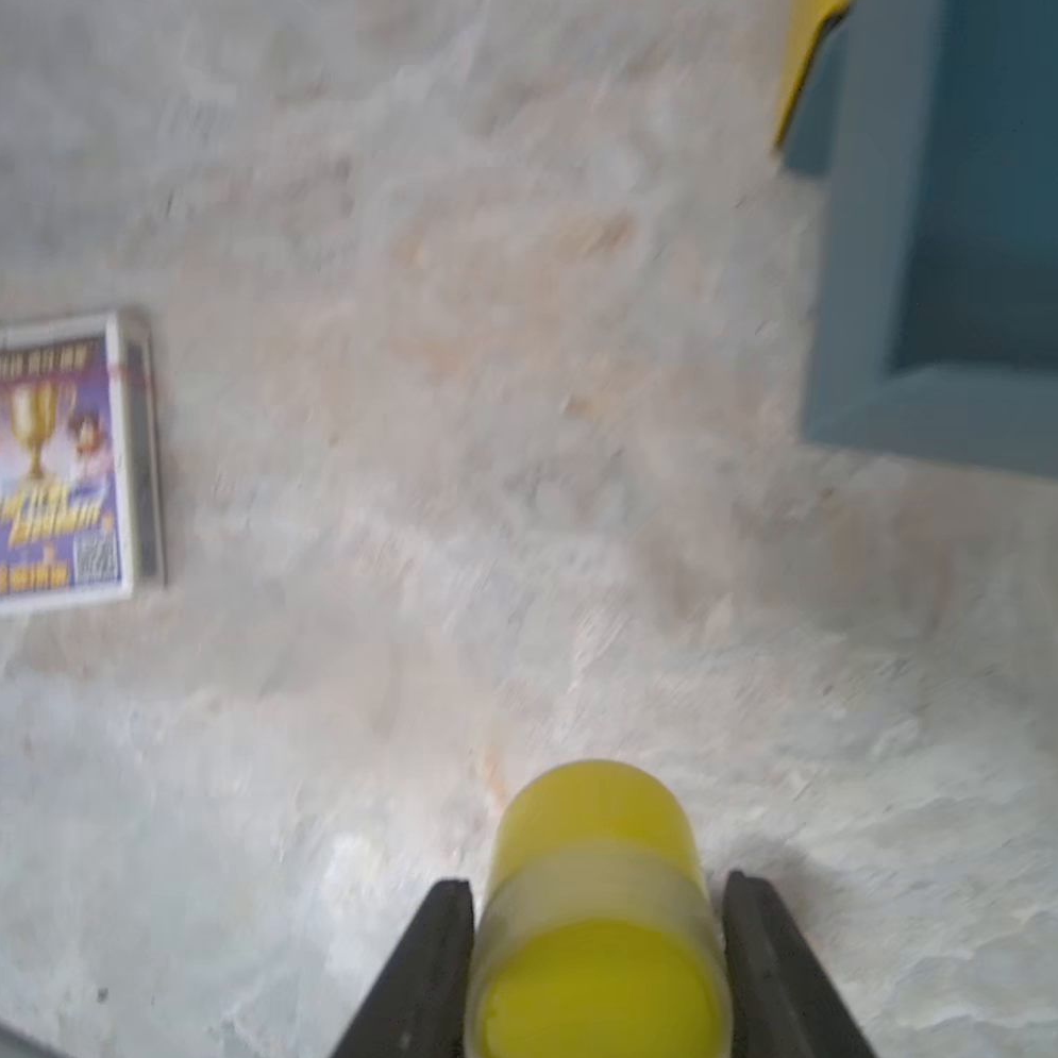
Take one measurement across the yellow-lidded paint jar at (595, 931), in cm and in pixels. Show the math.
Actual span ≈ 2.7 cm
Opposite edges: (479, 931), (716, 931)
Apparent span = 716 - 479 = 237 px
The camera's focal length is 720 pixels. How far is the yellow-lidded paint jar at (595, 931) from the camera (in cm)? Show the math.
Distance from the camera = focal length · actual span / apparent span = 720 · 2.7 / 237 = 8.2 cm
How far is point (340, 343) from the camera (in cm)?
26.5
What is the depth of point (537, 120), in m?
0.271
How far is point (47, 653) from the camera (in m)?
0.256
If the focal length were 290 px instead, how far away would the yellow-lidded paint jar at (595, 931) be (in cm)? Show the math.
Distance from the camera = focal length · actual span / apparent span = 290 · 2.7 / 237 = 3.3 cm
